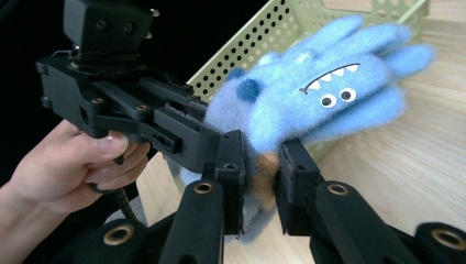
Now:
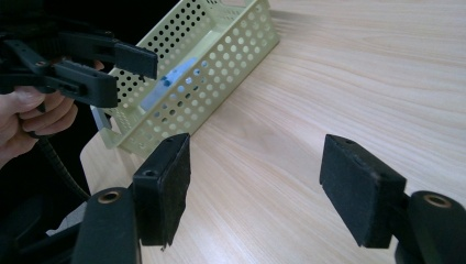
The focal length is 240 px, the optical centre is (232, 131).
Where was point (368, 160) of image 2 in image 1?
on the gripper
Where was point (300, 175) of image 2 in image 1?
out of view
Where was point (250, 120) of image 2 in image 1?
[390, 183]
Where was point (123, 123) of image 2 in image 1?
hidden
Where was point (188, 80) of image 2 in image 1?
hidden
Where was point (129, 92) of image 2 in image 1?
hidden
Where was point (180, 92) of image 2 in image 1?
hidden
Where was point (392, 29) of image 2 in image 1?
out of view
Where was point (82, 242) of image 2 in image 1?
on the gripper
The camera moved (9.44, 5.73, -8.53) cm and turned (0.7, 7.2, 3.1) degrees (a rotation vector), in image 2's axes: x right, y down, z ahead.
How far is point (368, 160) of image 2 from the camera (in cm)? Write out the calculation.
In image 1: it moves with the camera, so can't triangulate
Depth ≈ 7.5 cm
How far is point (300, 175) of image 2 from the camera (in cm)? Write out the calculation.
In image 1: out of view, so can't triangulate
Depth ≈ 24.2 cm
